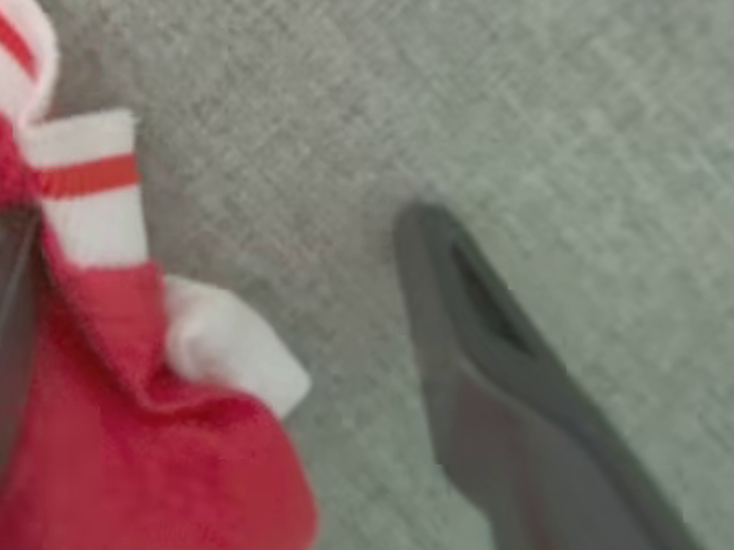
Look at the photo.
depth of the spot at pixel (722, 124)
11.0 cm

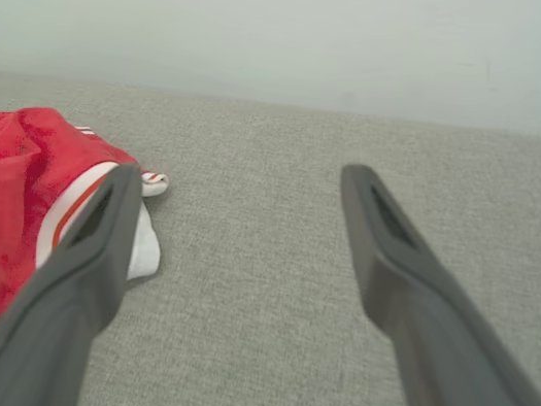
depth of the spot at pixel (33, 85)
45.0 cm

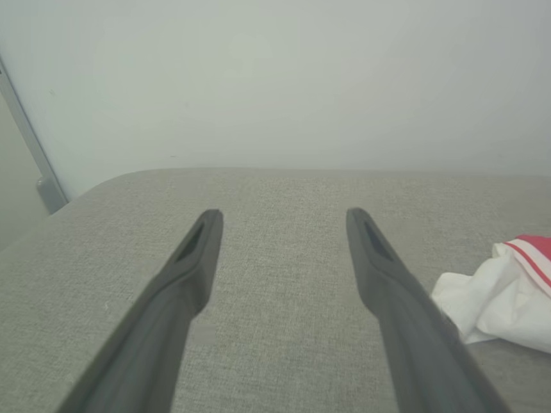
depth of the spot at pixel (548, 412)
15.0 cm

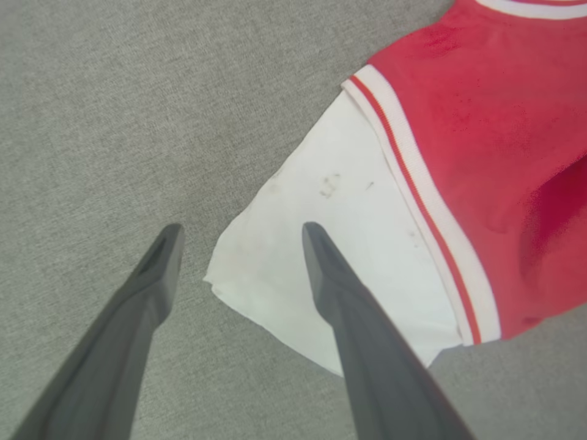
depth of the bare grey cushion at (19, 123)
14.3 cm

